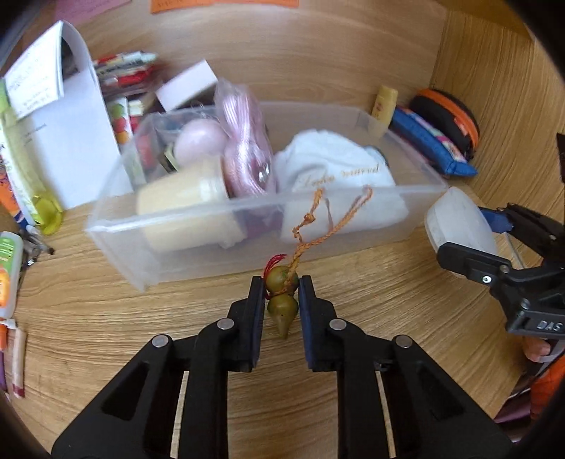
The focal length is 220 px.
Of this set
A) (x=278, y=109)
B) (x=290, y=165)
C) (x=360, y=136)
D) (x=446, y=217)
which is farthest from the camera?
(x=360, y=136)

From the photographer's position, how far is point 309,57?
260mm

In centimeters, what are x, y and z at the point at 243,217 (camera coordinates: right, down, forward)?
(-2.0, -0.6, 11.0)

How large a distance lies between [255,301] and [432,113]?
0.417 metres

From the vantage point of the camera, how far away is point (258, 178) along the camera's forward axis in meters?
0.144

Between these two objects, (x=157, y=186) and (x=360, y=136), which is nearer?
(x=157, y=186)

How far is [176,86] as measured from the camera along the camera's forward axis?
0.189m

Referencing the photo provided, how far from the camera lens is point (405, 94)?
0.338 m

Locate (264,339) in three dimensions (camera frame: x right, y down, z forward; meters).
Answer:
(-0.013, 0.073, 0.133)

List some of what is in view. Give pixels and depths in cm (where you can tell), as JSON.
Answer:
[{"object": "clear plastic bin", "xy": [184, 247]}, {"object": "cream jar", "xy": [184, 197], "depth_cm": 12.4}, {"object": "small green gourd charm", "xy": [281, 300], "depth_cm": 11.3}]

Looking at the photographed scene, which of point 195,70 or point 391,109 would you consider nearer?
point 195,70

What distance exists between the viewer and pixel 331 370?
0.220 ft

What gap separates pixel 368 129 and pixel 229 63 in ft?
0.711

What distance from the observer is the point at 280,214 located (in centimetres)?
11.7

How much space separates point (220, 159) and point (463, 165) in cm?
36.2

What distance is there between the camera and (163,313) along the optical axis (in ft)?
0.439

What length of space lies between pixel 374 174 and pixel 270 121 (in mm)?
137

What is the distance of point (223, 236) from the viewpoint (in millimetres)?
119
